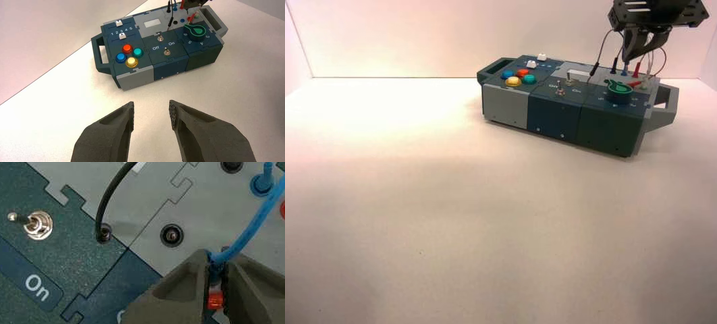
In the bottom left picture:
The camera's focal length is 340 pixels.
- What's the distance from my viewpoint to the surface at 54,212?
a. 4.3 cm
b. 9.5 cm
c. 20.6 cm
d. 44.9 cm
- c
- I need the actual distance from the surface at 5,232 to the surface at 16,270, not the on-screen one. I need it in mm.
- 24 mm
